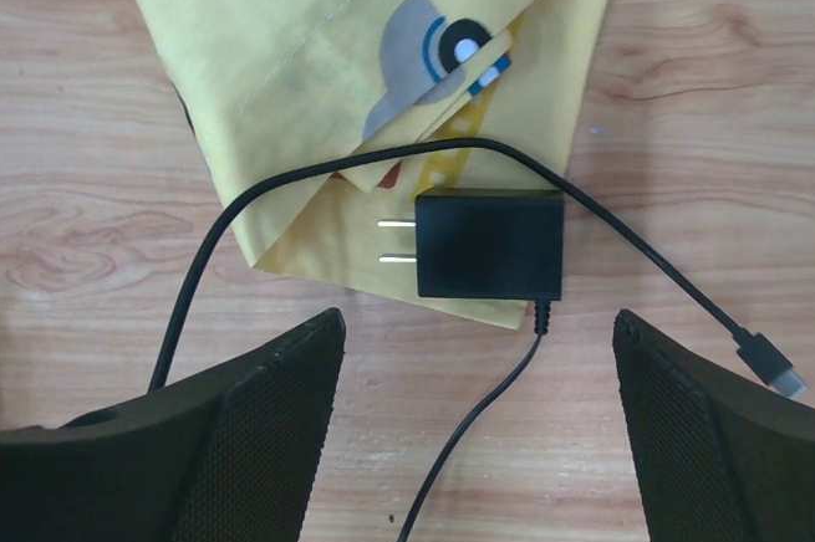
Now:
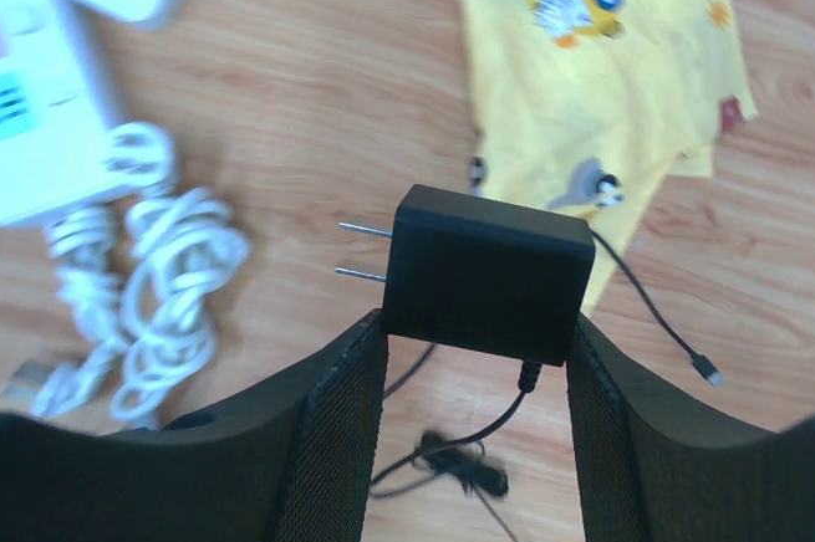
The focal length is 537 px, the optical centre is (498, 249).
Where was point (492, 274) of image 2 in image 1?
moved
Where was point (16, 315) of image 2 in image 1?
out of view
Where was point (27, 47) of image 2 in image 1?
out of view
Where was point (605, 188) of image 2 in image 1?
[465, 52]
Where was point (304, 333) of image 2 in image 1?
hidden
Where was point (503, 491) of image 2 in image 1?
out of view
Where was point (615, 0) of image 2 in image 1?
out of view
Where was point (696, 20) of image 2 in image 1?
out of view
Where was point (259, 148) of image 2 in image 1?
out of view
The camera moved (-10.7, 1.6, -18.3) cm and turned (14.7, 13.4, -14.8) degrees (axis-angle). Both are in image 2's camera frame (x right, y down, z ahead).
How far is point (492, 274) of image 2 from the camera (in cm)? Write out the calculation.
In image 1: it moved, so can't triangulate
Depth ≈ 12.8 cm
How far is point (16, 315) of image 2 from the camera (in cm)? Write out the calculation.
In image 1: out of view, so can't triangulate
Depth ≈ 31.8 cm
